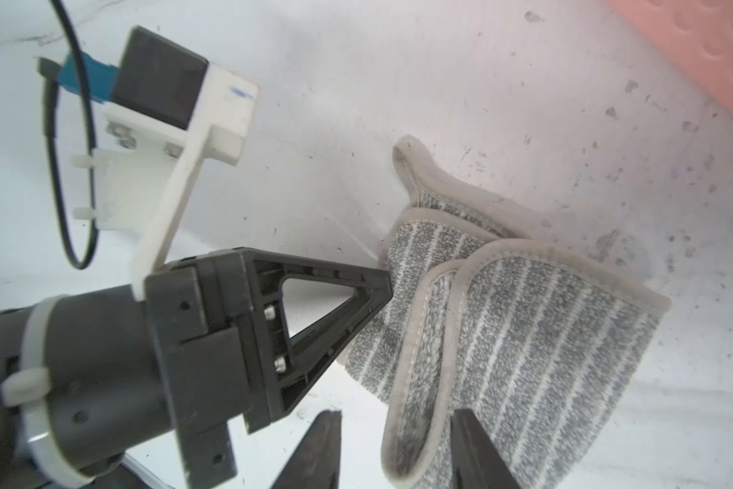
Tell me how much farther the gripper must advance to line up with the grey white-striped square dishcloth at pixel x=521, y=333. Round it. 6 centimeters
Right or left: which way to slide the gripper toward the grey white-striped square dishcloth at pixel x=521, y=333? right
